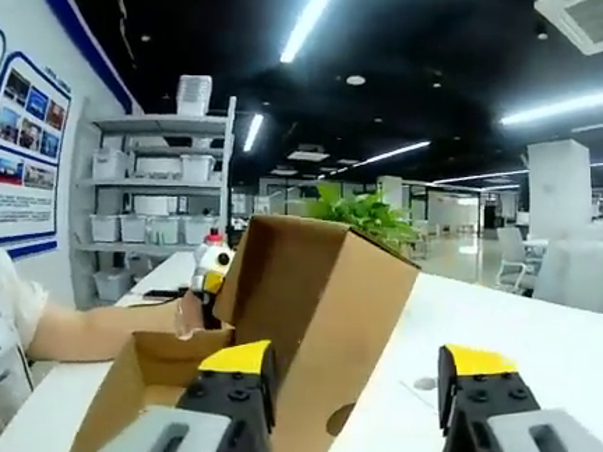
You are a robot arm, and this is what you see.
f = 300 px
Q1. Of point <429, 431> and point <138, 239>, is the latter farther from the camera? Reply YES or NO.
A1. YES

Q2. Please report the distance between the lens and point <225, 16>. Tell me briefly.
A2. Roughly 209 centimetres.

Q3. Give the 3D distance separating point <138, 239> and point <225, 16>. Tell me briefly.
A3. Straight line: 218 centimetres.

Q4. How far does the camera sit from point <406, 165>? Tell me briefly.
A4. 523 centimetres, roughly.

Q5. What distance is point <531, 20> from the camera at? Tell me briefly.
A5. 139 centimetres from the camera.

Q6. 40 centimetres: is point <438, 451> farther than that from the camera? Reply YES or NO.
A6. NO

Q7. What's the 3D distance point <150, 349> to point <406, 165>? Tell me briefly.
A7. ~552 centimetres

